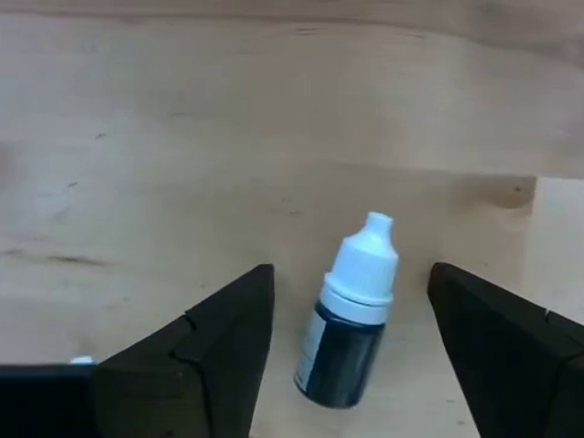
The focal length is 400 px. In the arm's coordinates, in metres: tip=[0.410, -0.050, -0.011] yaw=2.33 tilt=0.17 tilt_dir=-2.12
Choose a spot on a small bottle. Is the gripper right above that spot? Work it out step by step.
Small bottle: pixel (341, 346)
Going straight down, the gripper lands at: (364, 283)
Offset right in the picture ~ -0.005 m
Offset up in the picture ~ -0.009 m
Picture right, in the arm's axes = (cos(yaw), sin(yaw)) = (cos(2.33), sin(2.33)) = (-0.688, 0.725)
Picture up, in the arm's axes = (-sin(yaw), cos(yaw)) = (-0.725, -0.688)
Move = offset right * picture right + offset up * picture up = -0.005 * (-0.688, 0.725) + (-0.009) * (-0.725, -0.688) = (0.010, 0.003) m
Target = tip + move = (0.410, -0.050) + (0.010, 0.003) = (0.420, -0.047) m
Distance to move = sqrt(0.010**2 + 0.003**2) = 0.010 m
Lined up (within 0.02 m)? 0.010 < 0.02, so yes
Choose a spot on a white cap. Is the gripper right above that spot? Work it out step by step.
White cap: pixel (359, 279)
Going straight down, the gripper lands at: (364, 283)
Offset right in the picture ~ -0.002 m
Offset up in the picture ~ 0.007 m
Picture right, in the arm's axes = (cos(yaw), sin(yaw)) = (cos(2.33), sin(2.33)) = (-0.688, 0.725)
Picture up, in the arm's axes = (-sin(yaw), cos(yaw)) = (-0.725, -0.688)
Move = offset right * picture right + offset up * picture up = -0.002 * (-0.688, 0.725) + 0.007 * (-0.725, -0.688) = (-0.004, -0.006) m
Target = tip + move = (0.410, -0.050) + (-0.004, -0.006) = (0.406, -0.056) m
Distance to move = sqrt((-0.004)**2 + (-0.006)**2) = 0.007 m
Lined up (within 0.02 m)? 0.007 < 0.02, so yes
